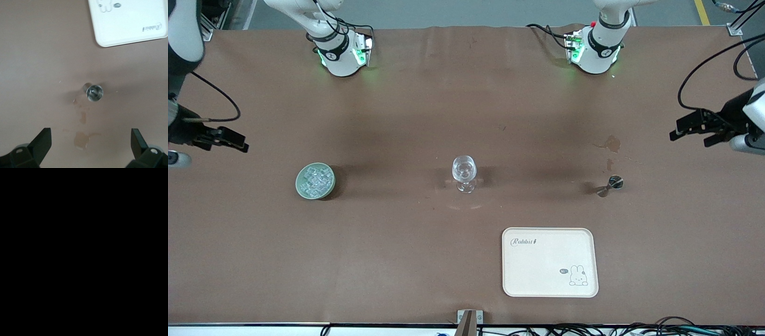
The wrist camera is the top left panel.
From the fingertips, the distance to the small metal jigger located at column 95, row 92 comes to 228 millimetres.
